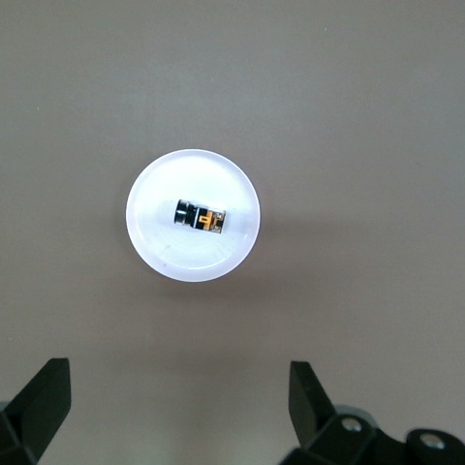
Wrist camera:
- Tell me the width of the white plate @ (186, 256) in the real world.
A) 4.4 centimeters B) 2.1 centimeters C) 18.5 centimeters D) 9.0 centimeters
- C) 18.5 centimeters
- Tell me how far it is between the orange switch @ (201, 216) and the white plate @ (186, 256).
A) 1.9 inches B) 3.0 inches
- B) 3.0 inches
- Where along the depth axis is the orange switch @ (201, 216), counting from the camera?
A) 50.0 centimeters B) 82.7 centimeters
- A) 50.0 centimeters
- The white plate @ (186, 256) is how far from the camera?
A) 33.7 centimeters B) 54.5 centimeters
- B) 54.5 centimeters
